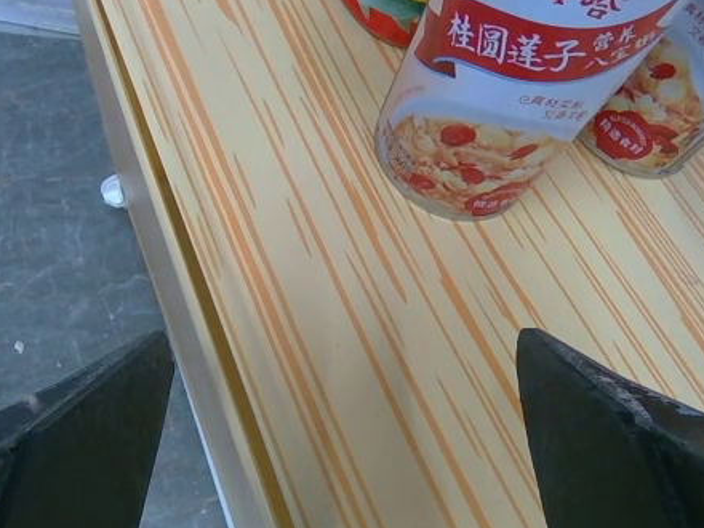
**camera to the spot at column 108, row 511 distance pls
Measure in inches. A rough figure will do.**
4 in

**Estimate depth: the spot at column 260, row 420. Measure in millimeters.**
176 mm

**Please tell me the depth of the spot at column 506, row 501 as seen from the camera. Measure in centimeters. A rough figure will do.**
18 cm

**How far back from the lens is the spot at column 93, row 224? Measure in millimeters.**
541 mm

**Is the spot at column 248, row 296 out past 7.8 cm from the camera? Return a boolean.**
true

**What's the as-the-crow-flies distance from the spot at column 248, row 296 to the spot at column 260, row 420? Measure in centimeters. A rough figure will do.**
4 cm

